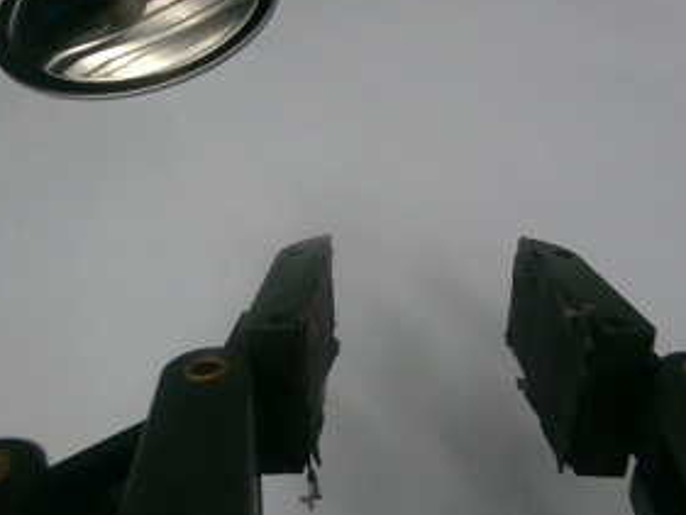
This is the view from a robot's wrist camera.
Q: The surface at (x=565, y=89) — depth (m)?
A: 0.22 metres.
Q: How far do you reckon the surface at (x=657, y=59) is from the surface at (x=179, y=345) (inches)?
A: 9 inches.
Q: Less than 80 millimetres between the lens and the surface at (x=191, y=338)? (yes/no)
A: No.
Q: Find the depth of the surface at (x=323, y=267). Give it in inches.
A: 4 inches.
